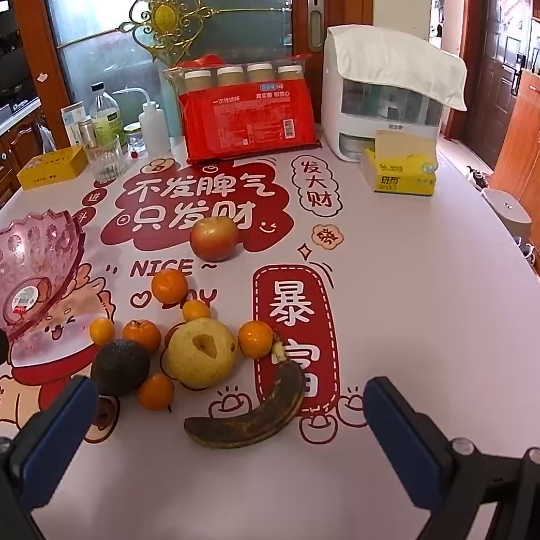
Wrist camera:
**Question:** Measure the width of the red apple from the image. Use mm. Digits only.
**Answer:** 65

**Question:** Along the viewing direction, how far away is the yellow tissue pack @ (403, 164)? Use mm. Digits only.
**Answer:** 500

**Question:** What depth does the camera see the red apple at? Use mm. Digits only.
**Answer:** 410

